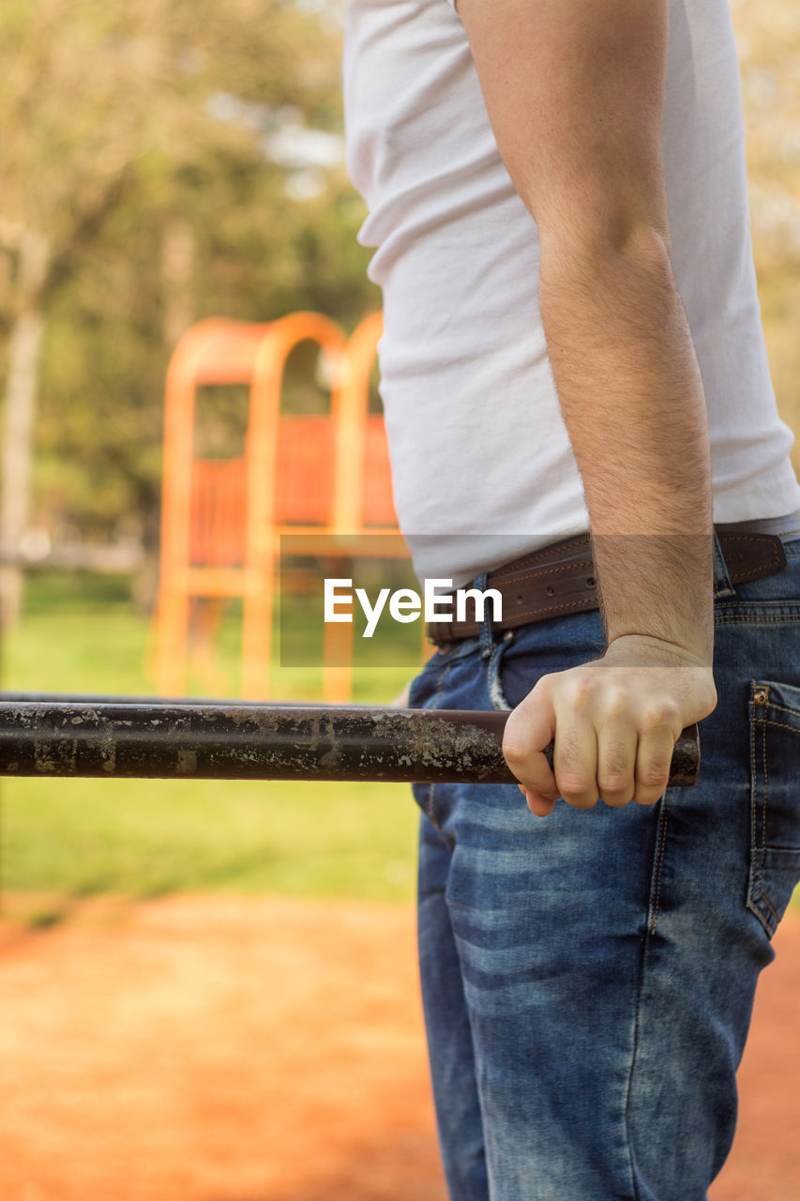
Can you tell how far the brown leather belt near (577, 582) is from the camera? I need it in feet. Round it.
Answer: around 4 ft
